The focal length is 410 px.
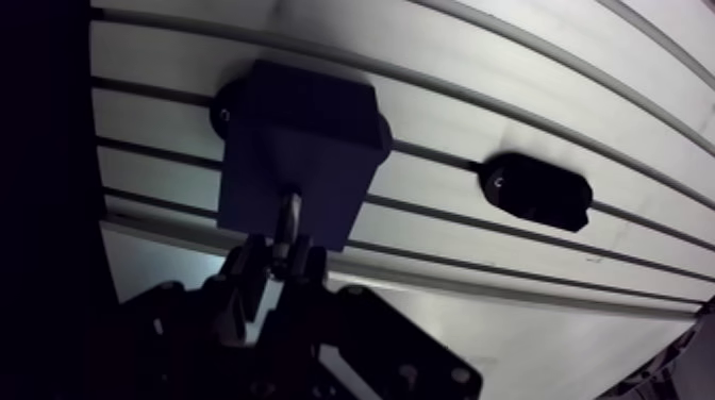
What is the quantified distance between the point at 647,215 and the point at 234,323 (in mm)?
377

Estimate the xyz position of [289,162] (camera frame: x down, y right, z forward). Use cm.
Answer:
(-2.4, -3.1, 19.5)

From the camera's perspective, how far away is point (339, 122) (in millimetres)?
199

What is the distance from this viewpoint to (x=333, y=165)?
0.197 m

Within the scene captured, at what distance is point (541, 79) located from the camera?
235mm

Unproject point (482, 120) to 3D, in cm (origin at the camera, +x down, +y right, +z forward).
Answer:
(-6.0, 8.6, 25.8)

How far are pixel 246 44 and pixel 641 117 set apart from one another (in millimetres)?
286

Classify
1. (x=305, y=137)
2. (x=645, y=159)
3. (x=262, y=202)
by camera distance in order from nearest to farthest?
(x=305, y=137) < (x=262, y=202) < (x=645, y=159)

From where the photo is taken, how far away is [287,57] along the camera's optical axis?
0.228 m

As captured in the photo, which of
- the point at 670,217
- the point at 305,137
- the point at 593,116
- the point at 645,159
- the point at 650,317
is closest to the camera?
the point at 305,137

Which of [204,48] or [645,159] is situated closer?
[204,48]

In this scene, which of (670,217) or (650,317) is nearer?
(670,217)

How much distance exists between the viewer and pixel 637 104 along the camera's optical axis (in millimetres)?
245

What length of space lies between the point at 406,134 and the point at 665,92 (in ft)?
0.682

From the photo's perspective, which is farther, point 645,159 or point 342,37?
point 645,159

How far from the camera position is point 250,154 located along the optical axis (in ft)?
0.626

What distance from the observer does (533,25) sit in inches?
8.29

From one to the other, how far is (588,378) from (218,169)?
62.8 cm

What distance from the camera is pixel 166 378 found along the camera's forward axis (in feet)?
0.266

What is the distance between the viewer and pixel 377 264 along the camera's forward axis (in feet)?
1.166

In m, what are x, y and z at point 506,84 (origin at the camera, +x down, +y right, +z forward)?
(-0.081, 0.098, 0.238)

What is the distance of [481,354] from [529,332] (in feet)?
0.216

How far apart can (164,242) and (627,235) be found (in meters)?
0.429
